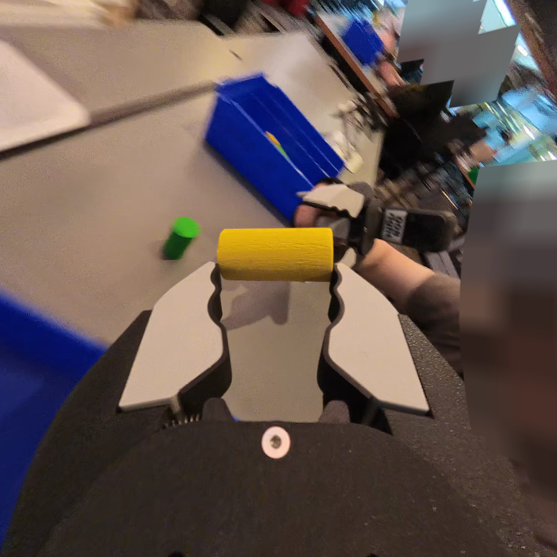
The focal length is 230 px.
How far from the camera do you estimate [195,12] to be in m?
0.95

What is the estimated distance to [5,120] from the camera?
271mm

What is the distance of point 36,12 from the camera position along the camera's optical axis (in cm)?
19.3

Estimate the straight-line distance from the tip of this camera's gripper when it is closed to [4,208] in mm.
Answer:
307

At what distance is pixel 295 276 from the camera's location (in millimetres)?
125

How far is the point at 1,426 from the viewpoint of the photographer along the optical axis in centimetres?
18.7

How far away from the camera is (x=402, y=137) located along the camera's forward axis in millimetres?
1832

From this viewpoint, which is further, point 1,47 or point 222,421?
point 1,47

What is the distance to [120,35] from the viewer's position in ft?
1.44

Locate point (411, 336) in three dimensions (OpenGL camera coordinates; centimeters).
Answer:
(4.6, -2.0, -8.1)

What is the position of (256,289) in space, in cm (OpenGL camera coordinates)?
(-3.7, -1.9, -39.8)

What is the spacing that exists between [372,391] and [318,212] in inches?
11.03

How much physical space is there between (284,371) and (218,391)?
31.4cm

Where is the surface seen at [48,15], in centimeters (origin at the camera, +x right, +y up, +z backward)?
(-19.6, 22.5, -20.0)

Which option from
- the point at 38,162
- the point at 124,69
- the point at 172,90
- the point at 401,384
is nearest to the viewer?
the point at 401,384

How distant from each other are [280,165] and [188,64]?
358mm

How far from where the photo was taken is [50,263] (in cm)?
24.8

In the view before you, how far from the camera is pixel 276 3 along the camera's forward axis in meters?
3.62

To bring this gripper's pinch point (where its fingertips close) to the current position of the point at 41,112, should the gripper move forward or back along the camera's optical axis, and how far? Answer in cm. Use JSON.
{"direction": "forward", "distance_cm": 15.3}

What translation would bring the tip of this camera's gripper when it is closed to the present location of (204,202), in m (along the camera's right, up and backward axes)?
(-0.126, 0.124, -0.261)

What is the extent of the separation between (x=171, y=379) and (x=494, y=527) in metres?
0.07

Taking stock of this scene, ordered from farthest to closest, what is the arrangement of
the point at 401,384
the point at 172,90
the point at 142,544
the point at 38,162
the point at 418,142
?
1. the point at 418,142
2. the point at 172,90
3. the point at 38,162
4. the point at 401,384
5. the point at 142,544

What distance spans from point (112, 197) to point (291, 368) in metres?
0.36

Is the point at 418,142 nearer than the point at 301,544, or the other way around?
the point at 301,544

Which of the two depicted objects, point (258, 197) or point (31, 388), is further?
point (258, 197)

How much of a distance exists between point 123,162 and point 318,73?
1338 millimetres

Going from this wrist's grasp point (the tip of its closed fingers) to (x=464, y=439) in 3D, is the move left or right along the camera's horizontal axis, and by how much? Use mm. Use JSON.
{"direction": "right", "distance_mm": 44}
